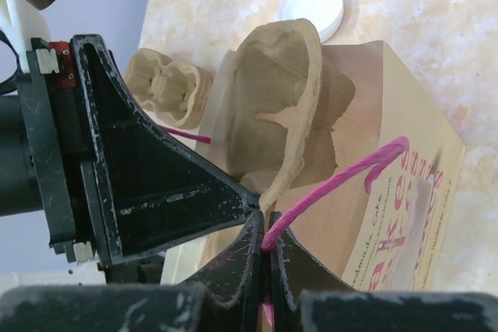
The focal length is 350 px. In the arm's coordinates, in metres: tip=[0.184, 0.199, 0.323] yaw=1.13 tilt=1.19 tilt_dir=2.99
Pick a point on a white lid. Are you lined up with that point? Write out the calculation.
White lid: pixel (314, 2)
Where the gripper would land if lowered straight down: (305, 223)
Offset right in the image: about -0.117 m, after correcting for the viewing angle (in raw pixels, the point is right of the landing spot)
Offset up in the image: about 0.336 m
Image right, in the arm's axes = (cos(yaw), sin(yaw)) = (cos(1.13), sin(1.13)) = (0.427, 0.904)
Image up, in the arm's axes = (-sin(yaw), cos(yaw)) = (-0.904, 0.427)
Move = offset right * image right + offset up * image up = -0.117 * (0.427, 0.904) + 0.336 * (-0.904, 0.427) = (-0.354, 0.038) m
Target = tip + move = (0.184, 0.199) + (-0.354, 0.038) = (-0.170, 0.237) m
Distance to move = sqrt((-0.354)^2 + 0.038^2) = 0.356 m
Lined up (within 0.02 m)? 0.356 >= 0.02, so no
